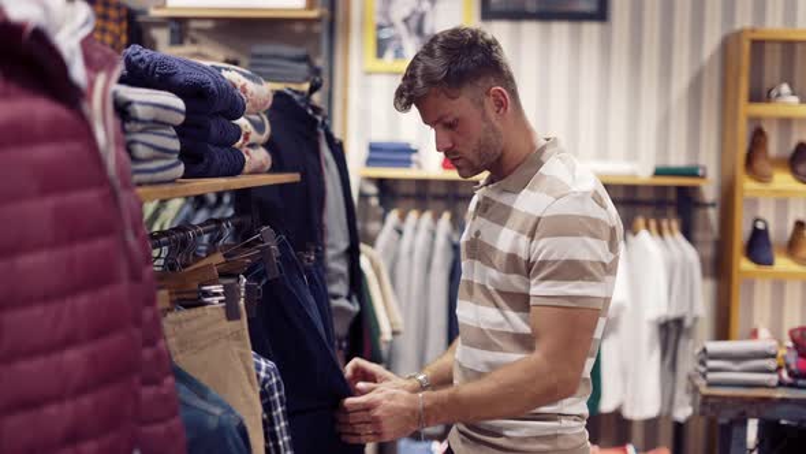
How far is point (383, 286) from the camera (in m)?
3.927
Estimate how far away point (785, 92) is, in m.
4.074
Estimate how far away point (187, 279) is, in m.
1.648
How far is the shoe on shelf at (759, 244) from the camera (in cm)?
406.6
